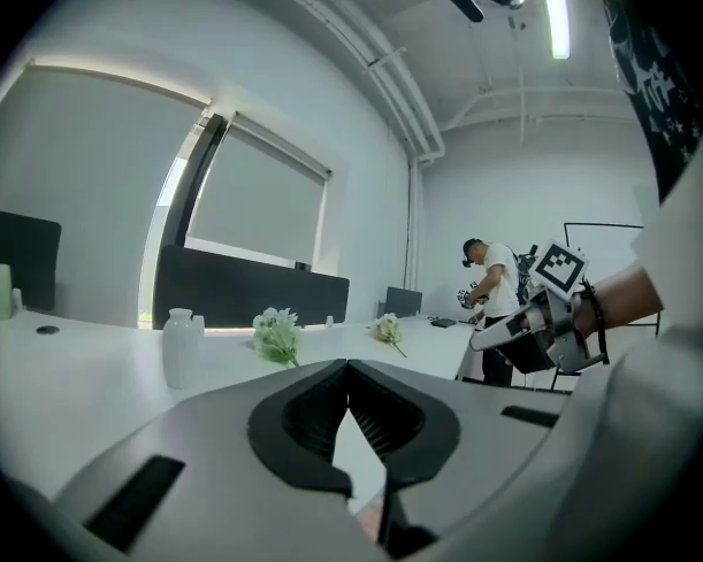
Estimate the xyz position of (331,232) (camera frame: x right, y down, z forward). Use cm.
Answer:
(-11.8, -29.3, 102.3)

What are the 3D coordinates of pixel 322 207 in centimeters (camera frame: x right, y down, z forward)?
(-19.0, -49.3, 109.5)

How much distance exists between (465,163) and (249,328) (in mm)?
2682

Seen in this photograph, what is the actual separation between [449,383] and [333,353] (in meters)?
0.470

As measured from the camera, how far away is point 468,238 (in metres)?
1.683

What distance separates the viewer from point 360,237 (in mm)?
1145

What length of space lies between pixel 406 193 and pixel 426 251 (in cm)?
70.4

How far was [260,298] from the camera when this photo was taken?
1.855 feet

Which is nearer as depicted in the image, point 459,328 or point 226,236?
point 226,236

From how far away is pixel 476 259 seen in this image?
1288mm

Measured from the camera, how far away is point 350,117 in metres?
1.008

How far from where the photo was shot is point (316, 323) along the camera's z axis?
0.767 meters

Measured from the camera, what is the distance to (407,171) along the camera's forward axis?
1853 mm

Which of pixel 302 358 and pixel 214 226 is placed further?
pixel 214 226

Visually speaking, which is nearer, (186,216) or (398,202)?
(186,216)

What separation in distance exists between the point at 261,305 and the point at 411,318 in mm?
1254

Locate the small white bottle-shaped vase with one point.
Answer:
[180,346]

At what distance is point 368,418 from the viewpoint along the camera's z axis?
8.3cm
